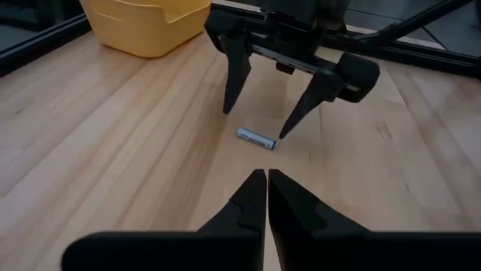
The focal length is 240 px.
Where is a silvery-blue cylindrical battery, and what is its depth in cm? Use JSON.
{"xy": [249, 135], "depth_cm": 26.4}
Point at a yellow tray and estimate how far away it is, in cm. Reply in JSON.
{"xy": [140, 26], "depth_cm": 33.6}
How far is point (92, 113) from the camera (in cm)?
26.5
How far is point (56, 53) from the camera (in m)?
0.344
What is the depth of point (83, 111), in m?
0.265
